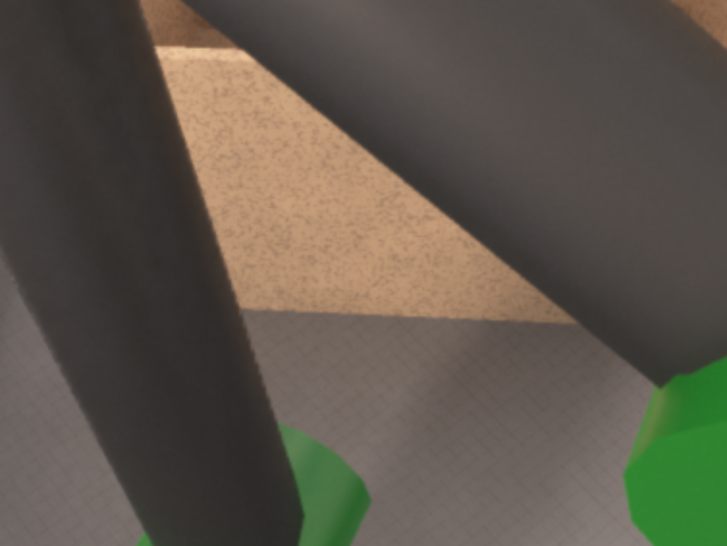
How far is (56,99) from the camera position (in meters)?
0.330

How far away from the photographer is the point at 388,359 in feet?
2.684

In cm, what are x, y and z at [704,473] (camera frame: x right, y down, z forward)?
(6.8, 4.0, 26.1)

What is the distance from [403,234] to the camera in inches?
30.31

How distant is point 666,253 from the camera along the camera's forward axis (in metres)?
0.249

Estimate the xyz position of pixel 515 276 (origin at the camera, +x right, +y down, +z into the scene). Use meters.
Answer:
(0.092, 0.002, 0.795)

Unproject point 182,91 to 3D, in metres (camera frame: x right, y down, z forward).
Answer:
(-0.094, -0.094, 0.687)

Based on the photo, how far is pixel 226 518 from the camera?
0.494 meters

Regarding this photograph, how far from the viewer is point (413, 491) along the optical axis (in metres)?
0.764

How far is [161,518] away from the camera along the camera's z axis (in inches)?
19.43

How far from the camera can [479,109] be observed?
9.55 inches

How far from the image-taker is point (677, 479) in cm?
26.7
